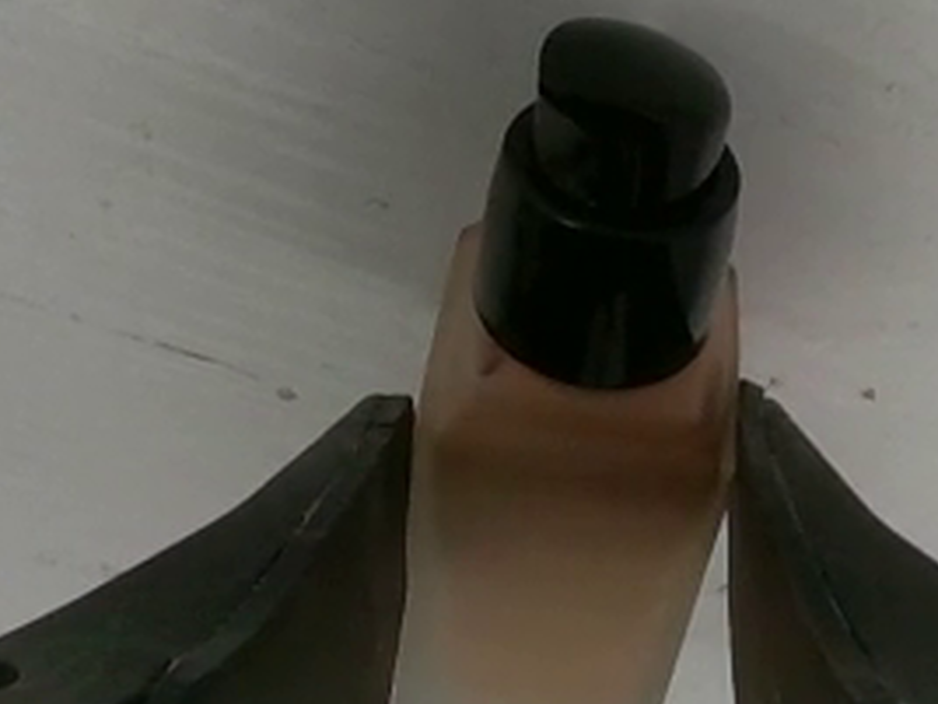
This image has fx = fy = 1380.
By true physical size, the smaller of the black cap @ (x=610, y=215) and the beige bottle is the black cap.
For the black cap @ (x=610, y=215) versus the beige bottle in the camera frame, the vertical direction is up.
